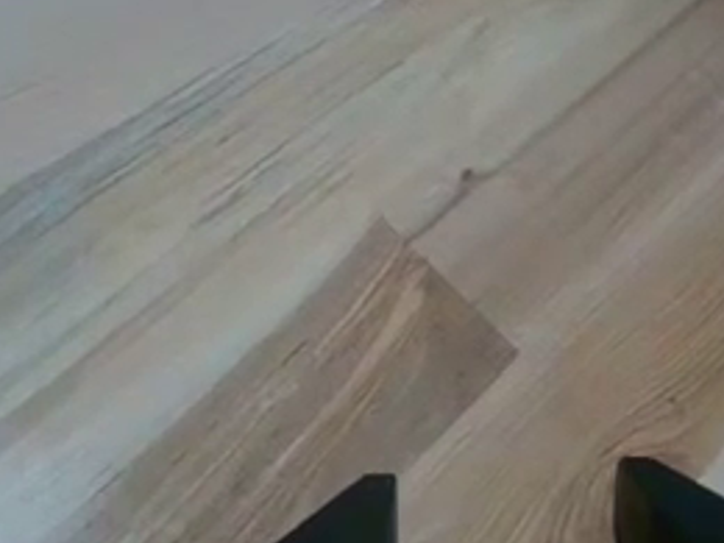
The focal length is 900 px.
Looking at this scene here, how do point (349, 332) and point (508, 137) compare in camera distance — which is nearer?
point (349, 332)

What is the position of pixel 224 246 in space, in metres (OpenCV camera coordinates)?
(-0.026, -0.005, 0.177)

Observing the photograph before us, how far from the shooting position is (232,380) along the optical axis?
164 mm

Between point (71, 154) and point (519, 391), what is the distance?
3.84 inches

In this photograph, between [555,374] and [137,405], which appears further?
[555,374]

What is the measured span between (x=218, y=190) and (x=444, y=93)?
0.058 m

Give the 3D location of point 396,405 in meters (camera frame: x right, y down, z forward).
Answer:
(0.007, 0.025, 0.169)

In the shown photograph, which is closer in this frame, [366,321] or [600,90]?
[366,321]

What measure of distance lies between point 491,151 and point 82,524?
11.5 centimetres

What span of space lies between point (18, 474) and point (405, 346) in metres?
0.072

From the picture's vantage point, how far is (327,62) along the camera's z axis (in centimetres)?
20.4

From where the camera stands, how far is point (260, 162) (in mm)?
188

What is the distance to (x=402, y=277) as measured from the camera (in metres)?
0.182

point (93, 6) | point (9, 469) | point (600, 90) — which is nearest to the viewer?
point (9, 469)

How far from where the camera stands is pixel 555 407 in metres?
0.176

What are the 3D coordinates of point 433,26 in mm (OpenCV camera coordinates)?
(17, -57, 216)

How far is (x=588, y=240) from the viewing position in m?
0.198

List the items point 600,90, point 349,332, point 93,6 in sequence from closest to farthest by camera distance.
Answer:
point 349,332, point 93,6, point 600,90

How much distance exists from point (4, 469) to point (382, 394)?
6.6 cm

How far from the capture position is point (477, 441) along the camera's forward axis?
16.9cm

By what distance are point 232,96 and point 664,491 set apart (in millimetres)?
132

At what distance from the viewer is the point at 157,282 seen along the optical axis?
17.0 cm

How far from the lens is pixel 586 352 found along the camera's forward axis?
0.603 feet
